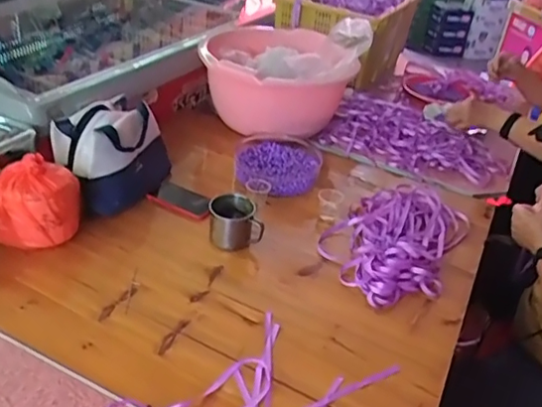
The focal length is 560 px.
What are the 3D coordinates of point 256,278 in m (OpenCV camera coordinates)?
(-0.025, 0.130, 0.978)

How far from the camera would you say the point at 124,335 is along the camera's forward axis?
85.4 centimetres

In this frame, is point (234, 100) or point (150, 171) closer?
point (150, 171)

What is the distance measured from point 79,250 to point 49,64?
913 millimetres

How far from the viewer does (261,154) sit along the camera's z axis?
1.31m

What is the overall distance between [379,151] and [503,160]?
310 millimetres

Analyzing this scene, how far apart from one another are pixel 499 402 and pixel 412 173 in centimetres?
54.2

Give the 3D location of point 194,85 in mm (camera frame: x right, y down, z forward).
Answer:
(-209, -319, 1528)

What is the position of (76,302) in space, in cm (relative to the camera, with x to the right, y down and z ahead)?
(-30.7, 15.6, 89.2)

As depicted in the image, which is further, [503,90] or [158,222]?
[503,90]

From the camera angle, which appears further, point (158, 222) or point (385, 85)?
point (385, 85)

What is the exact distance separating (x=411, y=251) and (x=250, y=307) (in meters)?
0.31

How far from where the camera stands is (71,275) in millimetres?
940

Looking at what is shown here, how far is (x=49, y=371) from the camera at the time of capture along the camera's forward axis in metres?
0.78

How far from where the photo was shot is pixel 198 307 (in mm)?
911

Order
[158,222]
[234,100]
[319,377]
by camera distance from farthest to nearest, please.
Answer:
[234,100] → [158,222] → [319,377]

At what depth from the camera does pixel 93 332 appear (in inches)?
33.19

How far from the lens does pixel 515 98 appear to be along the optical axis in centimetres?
186.4

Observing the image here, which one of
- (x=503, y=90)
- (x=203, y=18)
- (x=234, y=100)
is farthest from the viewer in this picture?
(x=203, y=18)

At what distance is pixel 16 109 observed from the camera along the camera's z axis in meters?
1.11

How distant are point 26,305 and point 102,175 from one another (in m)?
0.28

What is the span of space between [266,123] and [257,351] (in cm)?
68.8

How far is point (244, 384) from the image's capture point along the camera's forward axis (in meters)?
0.79
